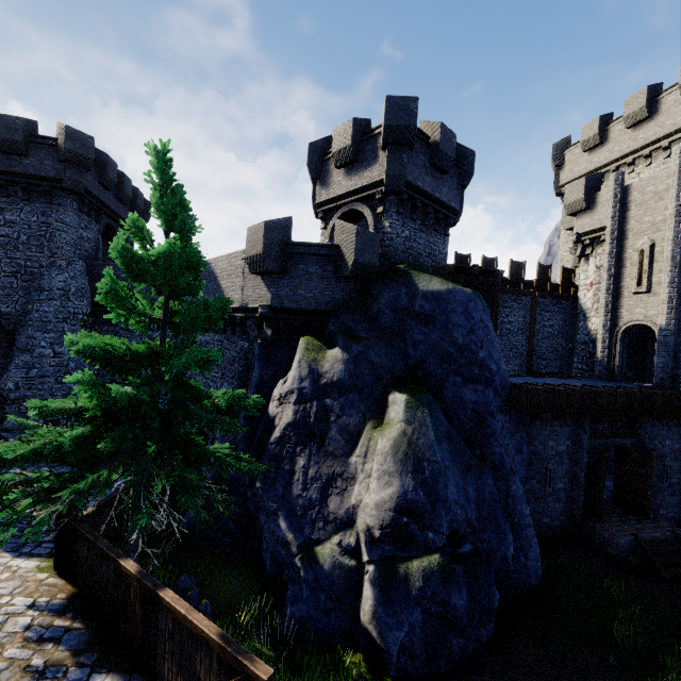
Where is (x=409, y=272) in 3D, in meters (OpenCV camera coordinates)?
(2.87, -2.83, 14.26)

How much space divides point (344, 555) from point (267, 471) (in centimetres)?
313

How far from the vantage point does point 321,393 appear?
1091 centimetres

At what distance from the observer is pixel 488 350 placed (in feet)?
42.4

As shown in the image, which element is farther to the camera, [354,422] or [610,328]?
[610,328]

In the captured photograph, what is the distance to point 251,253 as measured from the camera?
13039 millimetres

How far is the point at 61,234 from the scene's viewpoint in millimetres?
18828

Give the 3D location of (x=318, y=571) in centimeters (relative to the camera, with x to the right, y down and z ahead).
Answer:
(-56, 596, 877)

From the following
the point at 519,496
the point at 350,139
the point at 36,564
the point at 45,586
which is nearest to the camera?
the point at 45,586

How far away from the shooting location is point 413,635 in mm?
7859

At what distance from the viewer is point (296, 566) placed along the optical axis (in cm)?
902

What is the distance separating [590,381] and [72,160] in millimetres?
29336

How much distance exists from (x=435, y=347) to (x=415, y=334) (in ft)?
2.76

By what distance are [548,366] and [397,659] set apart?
19.0m

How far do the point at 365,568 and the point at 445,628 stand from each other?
216 centimetres

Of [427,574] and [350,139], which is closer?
[427,574]

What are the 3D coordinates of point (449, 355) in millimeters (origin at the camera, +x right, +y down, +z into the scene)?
(3891, 550, 12148)

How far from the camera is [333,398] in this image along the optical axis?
10734 mm

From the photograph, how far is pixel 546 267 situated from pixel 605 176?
8.32 m

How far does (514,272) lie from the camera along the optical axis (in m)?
21.8

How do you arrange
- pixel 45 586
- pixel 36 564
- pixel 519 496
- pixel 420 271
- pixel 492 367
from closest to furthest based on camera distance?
pixel 45 586 → pixel 36 564 → pixel 519 496 → pixel 492 367 → pixel 420 271

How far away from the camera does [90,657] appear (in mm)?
5824
